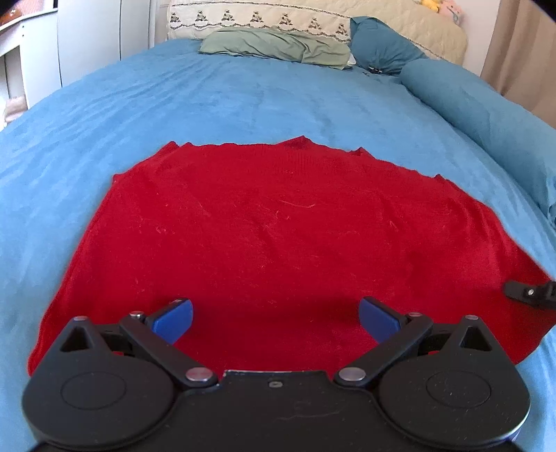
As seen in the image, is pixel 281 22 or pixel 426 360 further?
pixel 281 22

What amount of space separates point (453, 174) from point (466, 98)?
1.423 ft

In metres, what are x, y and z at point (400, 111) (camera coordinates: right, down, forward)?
(0.326, -0.344, 0.553)

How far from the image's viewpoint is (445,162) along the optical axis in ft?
1.25

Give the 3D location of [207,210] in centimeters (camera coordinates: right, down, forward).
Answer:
(-5.6, -2.6, 20.3)

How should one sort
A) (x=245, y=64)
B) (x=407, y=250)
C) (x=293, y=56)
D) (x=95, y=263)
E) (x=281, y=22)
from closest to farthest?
1. (x=95, y=263)
2. (x=407, y=250)
3. (x=245, y=64)
4. (x=293, y=56)
5. (x=281, y=22)

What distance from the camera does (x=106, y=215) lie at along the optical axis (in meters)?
0.18

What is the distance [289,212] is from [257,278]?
69mm

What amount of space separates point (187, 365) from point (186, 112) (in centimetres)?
39.6

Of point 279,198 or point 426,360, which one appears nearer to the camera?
point 426,360

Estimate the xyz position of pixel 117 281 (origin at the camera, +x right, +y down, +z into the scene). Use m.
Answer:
(-0.108, 0.026, 0.149)

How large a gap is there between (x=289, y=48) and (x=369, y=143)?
31.07 inches

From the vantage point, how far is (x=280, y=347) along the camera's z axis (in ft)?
0.47

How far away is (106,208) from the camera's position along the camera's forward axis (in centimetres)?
19.1

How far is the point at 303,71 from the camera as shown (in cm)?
71.0

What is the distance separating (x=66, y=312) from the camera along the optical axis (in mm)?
120

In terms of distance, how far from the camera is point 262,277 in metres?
0.17

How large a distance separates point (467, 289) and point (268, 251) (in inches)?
6.51

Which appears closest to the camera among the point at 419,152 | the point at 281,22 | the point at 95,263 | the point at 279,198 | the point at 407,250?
the point at 95,263

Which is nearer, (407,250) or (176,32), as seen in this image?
(407,250)

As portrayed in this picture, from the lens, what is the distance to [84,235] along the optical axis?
0.16 meters

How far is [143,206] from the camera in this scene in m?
0.20

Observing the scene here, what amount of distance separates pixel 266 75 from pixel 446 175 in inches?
20.38
